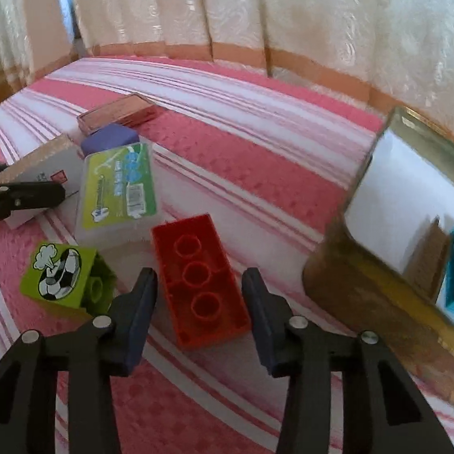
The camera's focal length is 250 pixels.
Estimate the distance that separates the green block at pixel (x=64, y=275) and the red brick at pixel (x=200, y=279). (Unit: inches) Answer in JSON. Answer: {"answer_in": 2.5}
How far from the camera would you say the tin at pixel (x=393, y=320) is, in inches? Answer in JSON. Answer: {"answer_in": 3.0}
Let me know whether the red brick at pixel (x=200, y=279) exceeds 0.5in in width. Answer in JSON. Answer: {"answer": true}
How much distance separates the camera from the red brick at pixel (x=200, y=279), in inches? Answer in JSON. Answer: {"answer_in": 4.4}
